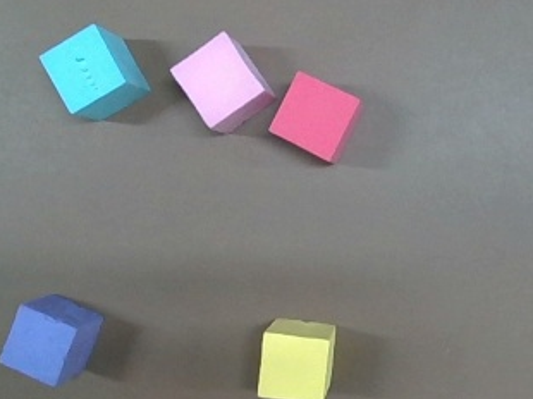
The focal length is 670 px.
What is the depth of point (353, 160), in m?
0.629
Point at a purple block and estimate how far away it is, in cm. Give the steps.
Position in the image: (54, 332)
Edge pixels: (34, 376), (69, 300)
Apparent size = sqrt((69 - 34)**2 + (376 - 300)**2) = 84 px
True size ~ 7.7 cm
Distance from the camera = focal length * true size / apparent size = 670 * 7.7 / 84 = 61.4 cm
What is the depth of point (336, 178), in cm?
63.1
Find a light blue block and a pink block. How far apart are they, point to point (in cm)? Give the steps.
Light blue block: pixel (91, 69), depth ~ 57.9 cm
Pink block: pixel (219, 74), depth ~ 57.5 cm
Offset in the image plane ~ 11.3 cm
Depth offset = 57.9 - 57.5 = 0.4 cm
Distance = sqrt(offset in the image plane**2 + depth offset**2) = sqrt(11.3**2 + 0.4**2) = 11.3 cm
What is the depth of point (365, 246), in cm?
63.3
